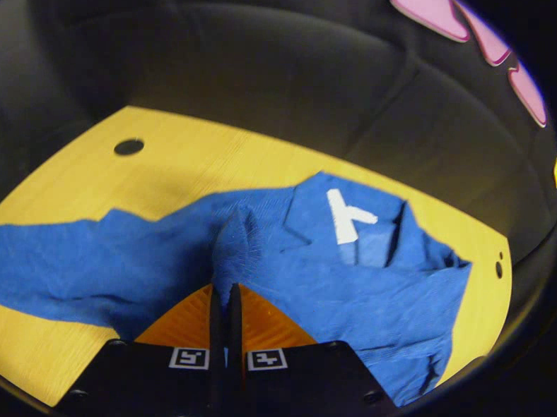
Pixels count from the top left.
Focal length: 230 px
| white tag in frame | Yep |
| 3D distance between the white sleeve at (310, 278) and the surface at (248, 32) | No white sleeve in this image |
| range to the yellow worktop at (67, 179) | 0.231 meters |
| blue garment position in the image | (336, 278) |
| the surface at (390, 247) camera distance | 0.279 meters |
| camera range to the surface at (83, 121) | 0.342 meters |
